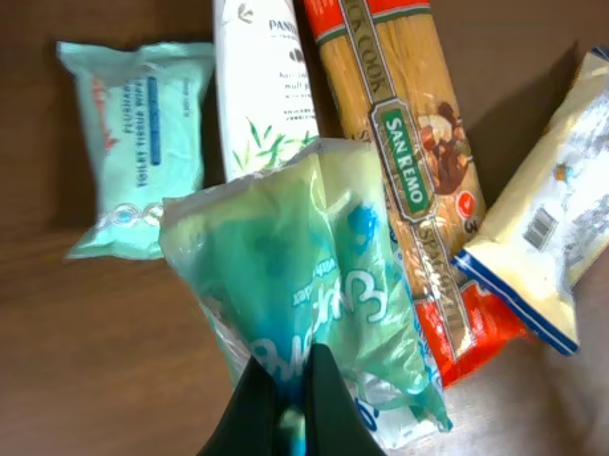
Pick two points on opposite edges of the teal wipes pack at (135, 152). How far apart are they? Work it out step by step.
Actual size ~ 12.3 cm
Endpoints: (135, 51), (135, 259)
Size in pixels = 259 - 51 = 208 px
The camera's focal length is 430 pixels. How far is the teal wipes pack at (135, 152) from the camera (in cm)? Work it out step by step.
Distance = focal length * actual size / size in pixels = 430 * 12.3 / 208 = 25.4 cm
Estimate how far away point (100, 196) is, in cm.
22.7
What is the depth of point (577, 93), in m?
0.327
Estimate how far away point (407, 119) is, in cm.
27.6
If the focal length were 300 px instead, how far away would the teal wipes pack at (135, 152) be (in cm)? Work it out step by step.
Distance = focal length * actual size / size in pixels = 300 * 12.3 / 208 = 17.7 cm
